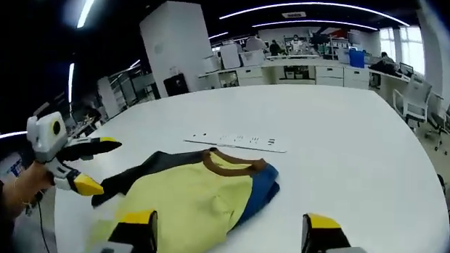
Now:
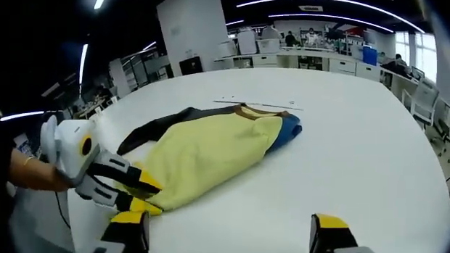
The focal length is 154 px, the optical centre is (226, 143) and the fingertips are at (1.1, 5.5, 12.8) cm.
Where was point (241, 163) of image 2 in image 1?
[200, 248]
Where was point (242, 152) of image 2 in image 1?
[200, 234]
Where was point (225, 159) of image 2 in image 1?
[183, 242]
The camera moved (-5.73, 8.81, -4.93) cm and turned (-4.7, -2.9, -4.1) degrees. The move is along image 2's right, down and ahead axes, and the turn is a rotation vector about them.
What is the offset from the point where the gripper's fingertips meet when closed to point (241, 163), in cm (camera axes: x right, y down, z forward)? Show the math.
In image 1: (200, 248)
Lens distortion: too large to triangulate
Depth by eye ≈ 21.9 cm
Right of the camera = (x − centre x) × depth / focal length = (241 − 226) × 21.9 / 154 = 2.1 cm
Down from the camera = (y − centre y) × depth / focal length = (163 − 143) × 21.9 / 154 = 2.8 cm
Offset = (right, down, depth) − fingertips = (2.1, 2.8, 21.9) − (1.1, 5.5, 12.8) = (1.0, -2.7, 9.1) cm
Between the fingers? no
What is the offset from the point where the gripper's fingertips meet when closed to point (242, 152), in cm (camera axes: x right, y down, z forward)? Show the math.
In image 1: (200, 234)
Lens distortion: too large to triangulate
Depth by eye ≈ 23.2 cm
Right of the camera = (x − centre x) × depth / focal length = (242 − 226) × 23.2 / 154 = 2.4 cm
Down from the camera = (y − centre y) × depth / focal length = (152 − 143) × 23.2 / 154 = 1.4 cm
Offset = (right, down, depth) − fingertips = (2.4, 1.4, 23.2) − (1.1, 5.5, 12.8) = (1.3, -4.1, 10.4) cm
Between the fingers? no
